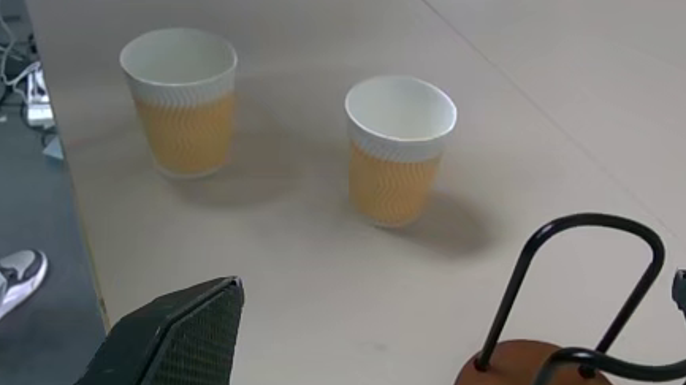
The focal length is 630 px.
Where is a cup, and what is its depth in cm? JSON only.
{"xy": [179, 68], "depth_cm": 42.7}
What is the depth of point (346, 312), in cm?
38.2
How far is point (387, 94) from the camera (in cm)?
41.3
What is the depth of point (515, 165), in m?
0.505
